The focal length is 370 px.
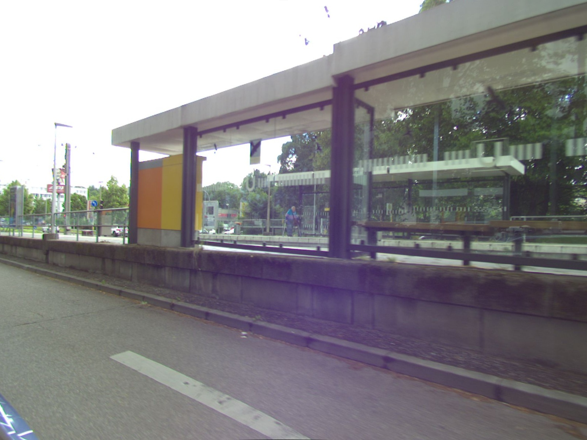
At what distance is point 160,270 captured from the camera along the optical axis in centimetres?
757

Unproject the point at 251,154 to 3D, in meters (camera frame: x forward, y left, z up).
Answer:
(5.93, 0.69, 1.04)

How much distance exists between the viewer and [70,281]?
9359mm

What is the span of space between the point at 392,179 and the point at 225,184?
10702mm

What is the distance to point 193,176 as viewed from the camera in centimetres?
714

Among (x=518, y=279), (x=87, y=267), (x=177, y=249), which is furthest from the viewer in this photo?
(x=87, y=267)

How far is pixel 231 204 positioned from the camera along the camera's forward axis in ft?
21.4

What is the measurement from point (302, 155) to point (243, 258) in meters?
34.1

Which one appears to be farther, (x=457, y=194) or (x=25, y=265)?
(x=25, y=265)

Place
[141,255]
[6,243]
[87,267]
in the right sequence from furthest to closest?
[6,243] → [87,267] → [141,255]

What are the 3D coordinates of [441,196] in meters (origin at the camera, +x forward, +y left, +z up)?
(4.12, -1.64, 0.25)

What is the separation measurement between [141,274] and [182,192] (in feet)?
7.46

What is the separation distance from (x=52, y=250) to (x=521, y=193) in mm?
26675

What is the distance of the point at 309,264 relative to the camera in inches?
192

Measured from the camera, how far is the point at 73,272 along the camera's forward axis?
10.6 m

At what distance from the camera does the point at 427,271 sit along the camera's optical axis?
3854 millimetres

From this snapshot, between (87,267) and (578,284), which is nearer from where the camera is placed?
(578,284)

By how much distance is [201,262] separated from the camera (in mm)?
6475

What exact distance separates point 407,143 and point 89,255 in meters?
22.1

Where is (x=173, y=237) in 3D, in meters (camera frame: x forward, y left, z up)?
(7.65, 2.53, -0.35)

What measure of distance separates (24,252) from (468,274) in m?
16.5

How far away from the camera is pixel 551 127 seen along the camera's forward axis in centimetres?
1823

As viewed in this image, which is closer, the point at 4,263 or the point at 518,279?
the point at 518,279
